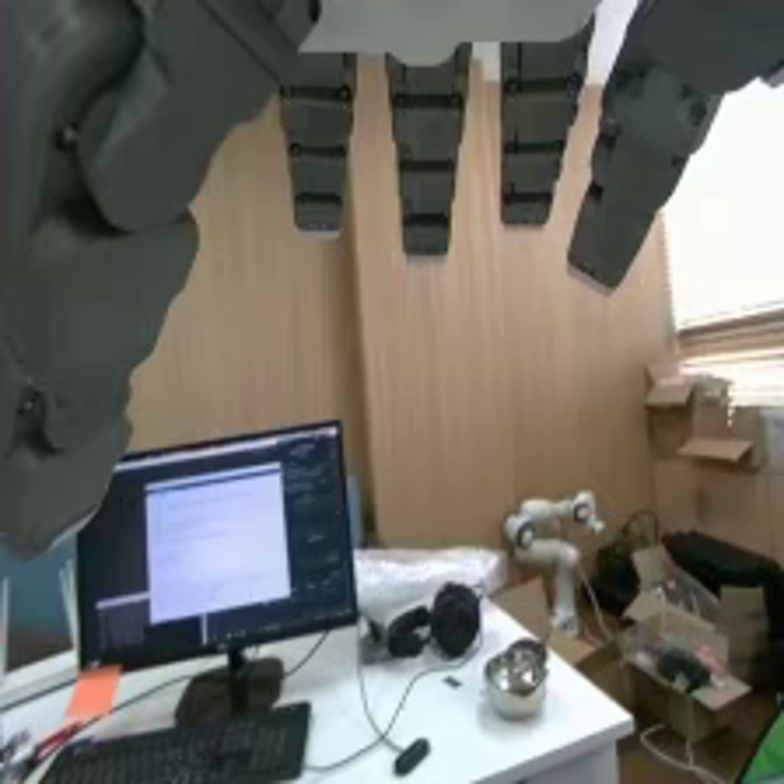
Which border of the image, left or right, is nearer to the monitor? left
Where would the monitor land, top or bottom, once the image is given a quarter-turn clockwise? top
